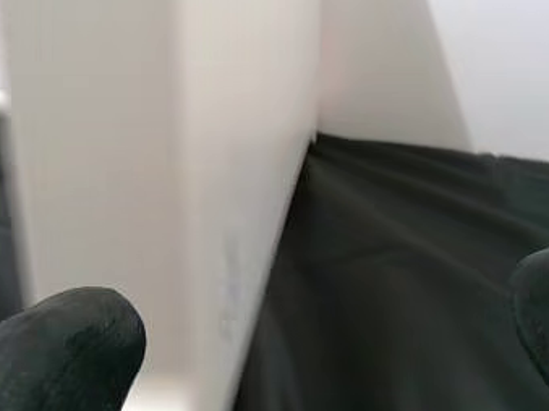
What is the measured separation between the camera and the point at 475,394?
0.709 feet

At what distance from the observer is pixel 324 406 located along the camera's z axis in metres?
0.204

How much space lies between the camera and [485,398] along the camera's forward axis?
0.703 ft

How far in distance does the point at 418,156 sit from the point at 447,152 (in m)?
0.034

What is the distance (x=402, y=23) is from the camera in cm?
55.6

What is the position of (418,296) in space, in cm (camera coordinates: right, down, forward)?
(6.6, 4.2, 29.5)

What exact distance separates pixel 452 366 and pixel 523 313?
146mm

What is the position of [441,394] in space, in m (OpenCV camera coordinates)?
(0.056, 0.063, 0.215)

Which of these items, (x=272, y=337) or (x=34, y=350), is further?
(x=272, y=337)

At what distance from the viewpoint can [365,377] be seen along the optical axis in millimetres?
221

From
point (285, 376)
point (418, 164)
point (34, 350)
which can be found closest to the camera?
point (34, 350)

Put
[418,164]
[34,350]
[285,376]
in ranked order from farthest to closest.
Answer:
[418,164]
[285,376]
[34,350]

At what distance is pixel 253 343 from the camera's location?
0.787 feet

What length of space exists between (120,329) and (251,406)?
4.75 inches

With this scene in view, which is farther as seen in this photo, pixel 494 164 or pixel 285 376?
pixel 494 164

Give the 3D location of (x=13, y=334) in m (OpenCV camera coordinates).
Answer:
(-0.031, 0.015, 0.077)

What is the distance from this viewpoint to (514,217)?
17.71 inches

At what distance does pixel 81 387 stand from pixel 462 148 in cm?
54.1

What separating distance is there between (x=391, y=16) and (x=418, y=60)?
0.142 feet

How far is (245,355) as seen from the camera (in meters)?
0.229

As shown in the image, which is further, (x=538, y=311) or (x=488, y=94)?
(x=488, y=94)

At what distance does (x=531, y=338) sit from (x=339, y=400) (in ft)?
0.399

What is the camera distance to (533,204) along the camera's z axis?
1.562 feet
